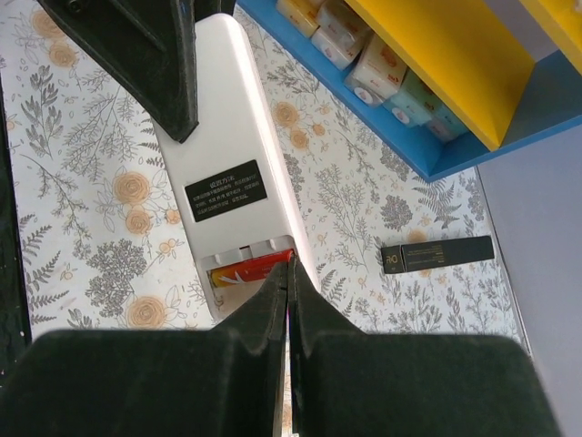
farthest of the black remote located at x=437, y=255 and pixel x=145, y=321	the black remote located at x=437, y=255
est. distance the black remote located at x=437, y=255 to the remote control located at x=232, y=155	0.450 metres
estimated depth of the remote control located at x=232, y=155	0.150 metres
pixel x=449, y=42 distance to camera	0.477 metres
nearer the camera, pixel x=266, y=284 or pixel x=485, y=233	pixel x=266, y=284
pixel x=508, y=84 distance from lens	0.514 metres
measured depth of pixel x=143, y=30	0.146 metres
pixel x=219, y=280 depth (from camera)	0.161 metres
